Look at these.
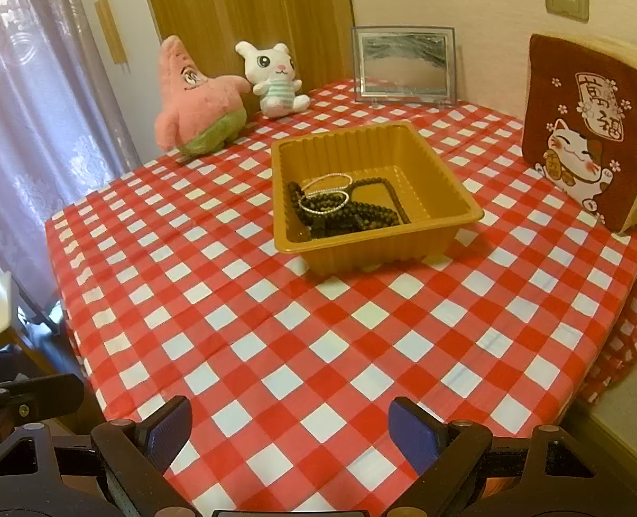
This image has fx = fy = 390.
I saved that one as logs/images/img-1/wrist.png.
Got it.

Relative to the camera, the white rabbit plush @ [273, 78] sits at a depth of 762mm.
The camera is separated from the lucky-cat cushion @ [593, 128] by 414mm.
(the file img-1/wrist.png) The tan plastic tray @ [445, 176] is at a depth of 445mm.
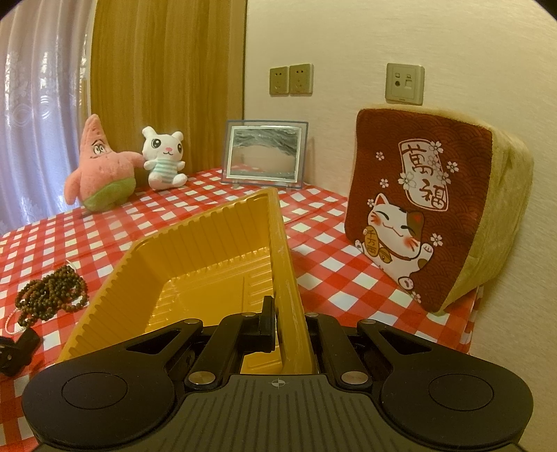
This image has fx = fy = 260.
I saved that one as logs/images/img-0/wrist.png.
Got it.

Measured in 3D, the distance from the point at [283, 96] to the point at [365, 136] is 430mm.
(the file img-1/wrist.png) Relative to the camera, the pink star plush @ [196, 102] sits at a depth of 661mm.
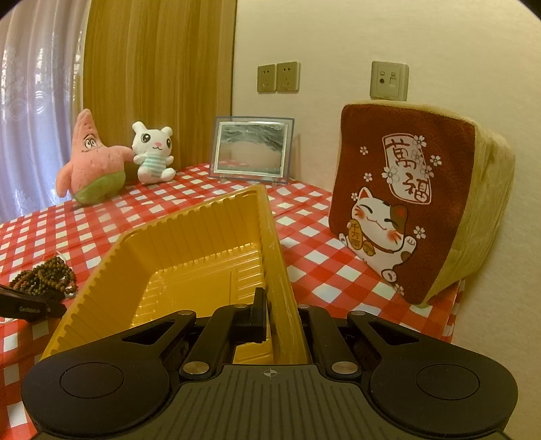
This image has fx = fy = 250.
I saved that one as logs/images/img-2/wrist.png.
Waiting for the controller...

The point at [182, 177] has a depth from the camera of 698mm.
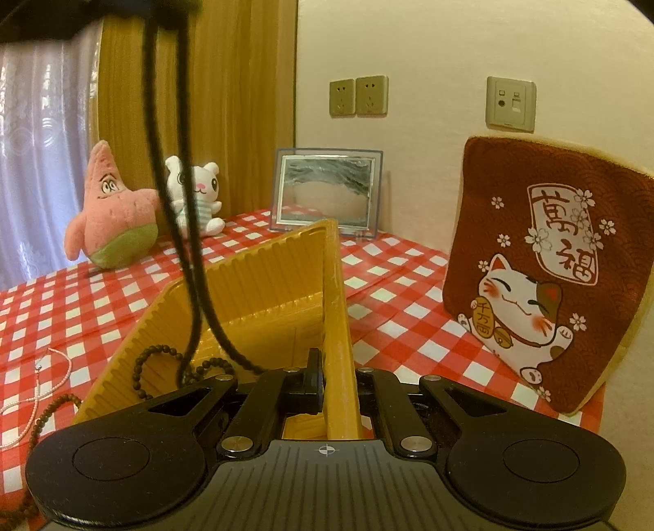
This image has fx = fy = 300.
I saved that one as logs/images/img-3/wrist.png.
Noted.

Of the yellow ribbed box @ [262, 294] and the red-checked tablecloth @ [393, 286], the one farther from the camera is the red-checked tablecloth.
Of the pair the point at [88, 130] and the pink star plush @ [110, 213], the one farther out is the point at [88, 130].
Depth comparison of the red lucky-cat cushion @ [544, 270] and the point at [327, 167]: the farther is the point at [327, 167].
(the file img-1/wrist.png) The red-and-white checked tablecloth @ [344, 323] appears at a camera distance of 378mm.
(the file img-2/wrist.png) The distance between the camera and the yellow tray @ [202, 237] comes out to 289mm.
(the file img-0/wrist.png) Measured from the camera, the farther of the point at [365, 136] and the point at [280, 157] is the point at [280, 157].
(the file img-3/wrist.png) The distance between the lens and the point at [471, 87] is 395mm.
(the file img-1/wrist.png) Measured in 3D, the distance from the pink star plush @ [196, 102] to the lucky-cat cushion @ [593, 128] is 641mm.
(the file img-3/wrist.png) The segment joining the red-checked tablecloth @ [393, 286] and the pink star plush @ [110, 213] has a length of 493mm.
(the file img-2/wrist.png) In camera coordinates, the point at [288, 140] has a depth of 616mm.
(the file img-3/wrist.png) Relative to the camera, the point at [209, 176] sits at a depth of 591mm.
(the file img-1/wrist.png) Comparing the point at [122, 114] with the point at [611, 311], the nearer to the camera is the point at [611, 311].
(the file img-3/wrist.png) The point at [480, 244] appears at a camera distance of 305mm.
